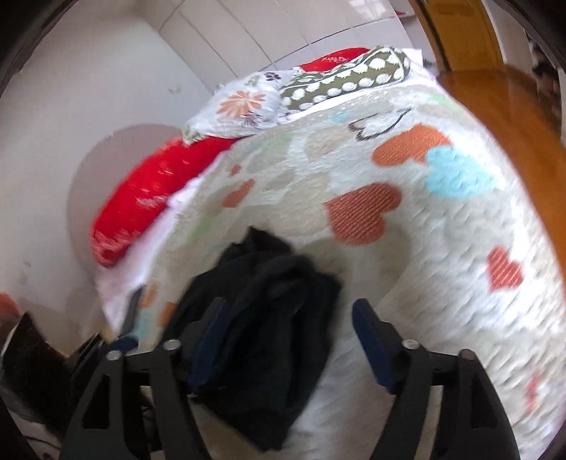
Q: i need the depth for pixel x=142, y=118
A: about 139.0 cm
Q: pixel x=319, y=402 vs pixel x=154, y=83, which is further away
A: pixel x=154, y=83
Q: Guess how far pixel x=187, y=224 is from the lens.
A: about 54.1 cm
Q: Which one is closer to the lens, pixel x=282, y=145 or pixel x=320, y=270, in this image?
A: pixel x=320, y=270
